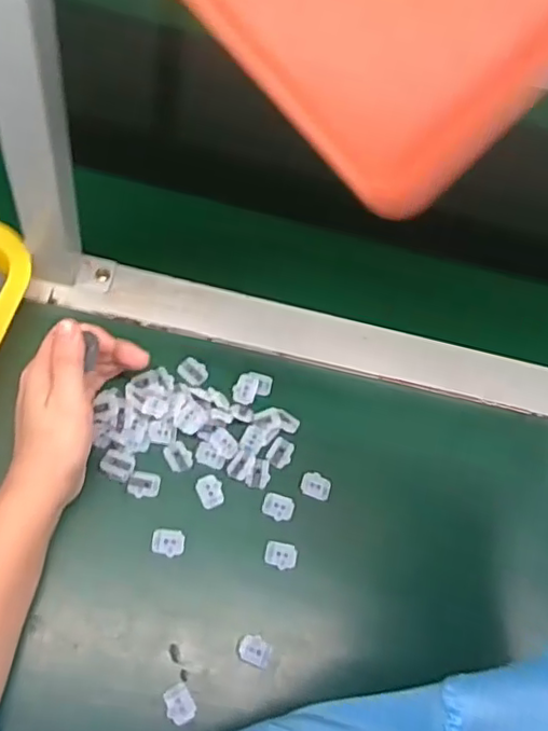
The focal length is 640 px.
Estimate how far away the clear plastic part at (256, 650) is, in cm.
41.8
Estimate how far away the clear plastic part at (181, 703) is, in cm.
39.6
